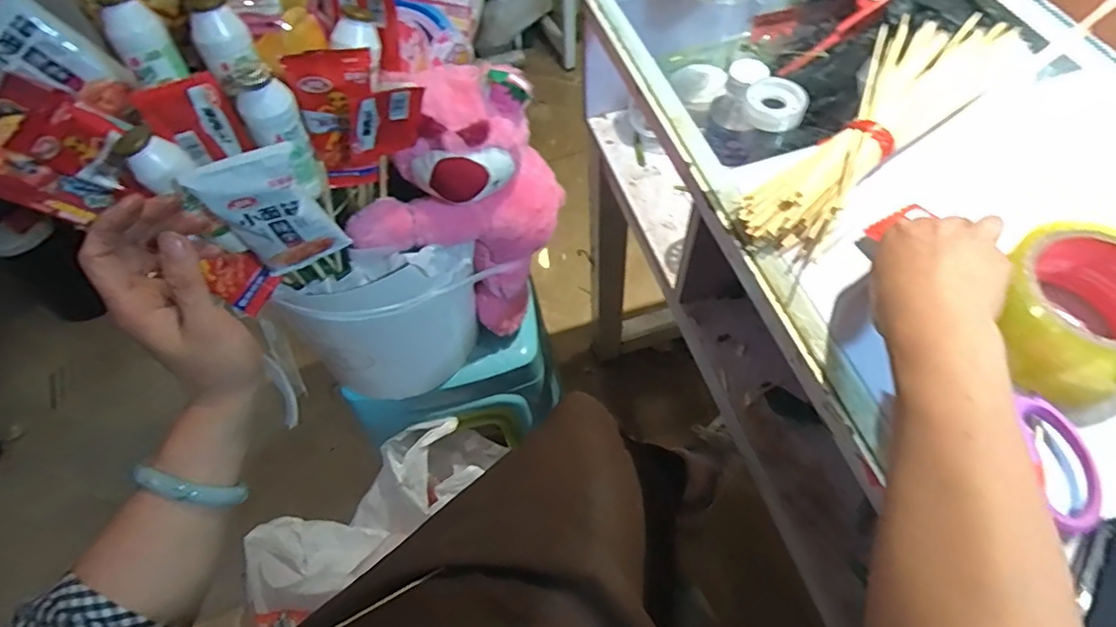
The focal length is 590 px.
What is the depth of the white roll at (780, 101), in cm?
50.4
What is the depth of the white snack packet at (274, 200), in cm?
45.0
